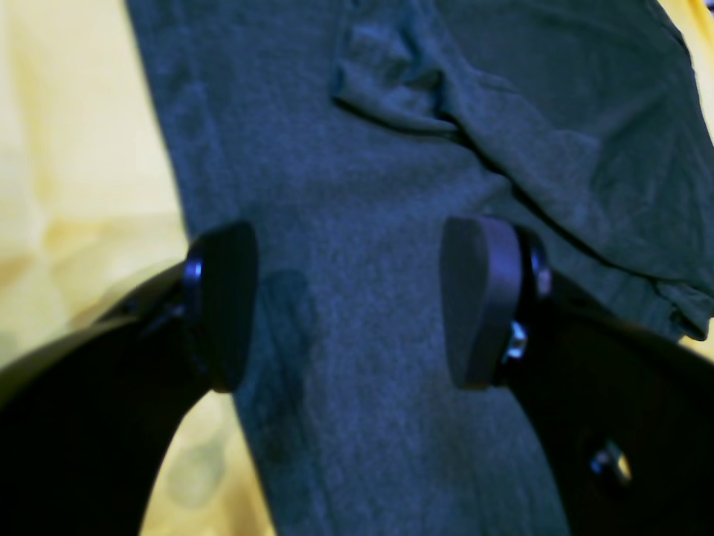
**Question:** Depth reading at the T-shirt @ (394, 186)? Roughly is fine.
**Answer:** ~217 millimetres.

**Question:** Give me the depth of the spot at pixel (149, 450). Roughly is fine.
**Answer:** ~78 millimetres.

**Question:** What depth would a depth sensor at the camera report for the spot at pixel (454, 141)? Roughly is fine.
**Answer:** ~254 millimetres.

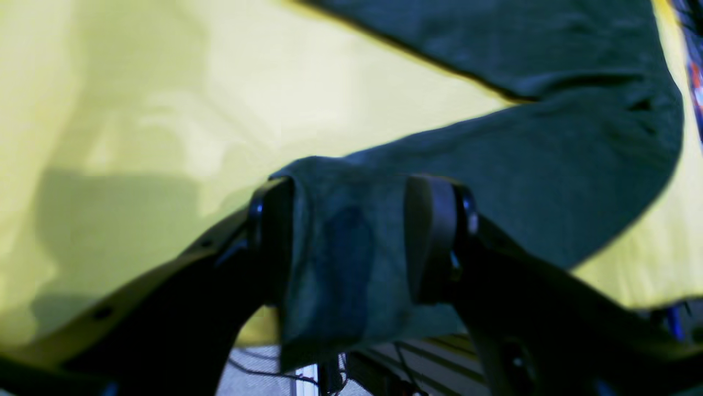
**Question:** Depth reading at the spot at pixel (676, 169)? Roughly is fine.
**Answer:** ~378 millimetres.

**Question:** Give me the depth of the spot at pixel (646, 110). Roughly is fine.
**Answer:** ~347 millimetres.

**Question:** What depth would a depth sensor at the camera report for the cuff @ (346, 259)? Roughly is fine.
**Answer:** ~145 millimetres.

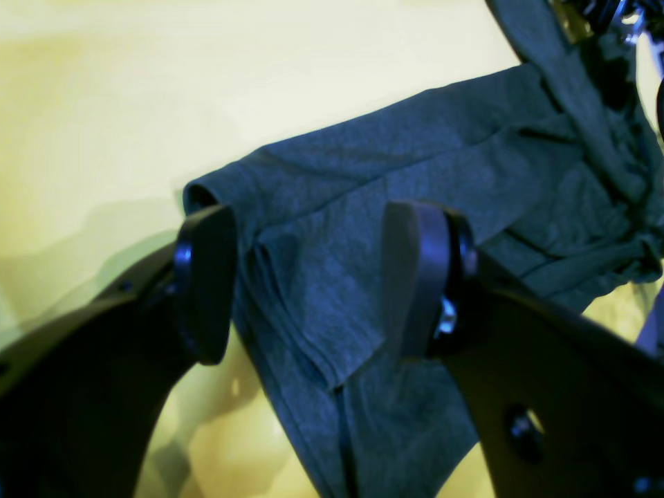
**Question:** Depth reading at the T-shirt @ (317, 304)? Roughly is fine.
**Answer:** ~157 millimetres.

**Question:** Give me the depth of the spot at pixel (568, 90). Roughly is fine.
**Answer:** ~337 millimetres.

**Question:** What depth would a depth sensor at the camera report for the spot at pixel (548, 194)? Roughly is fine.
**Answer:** ~294 millimetres.

